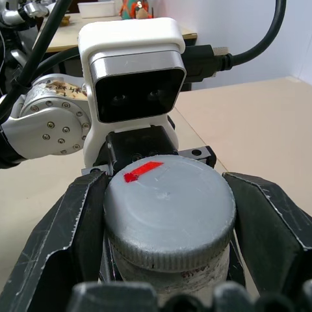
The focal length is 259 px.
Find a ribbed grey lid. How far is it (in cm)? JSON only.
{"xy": [167, 210], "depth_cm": 8.4}
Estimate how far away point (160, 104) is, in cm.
13.0
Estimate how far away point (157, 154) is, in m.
0.135
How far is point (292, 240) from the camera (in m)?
0.061
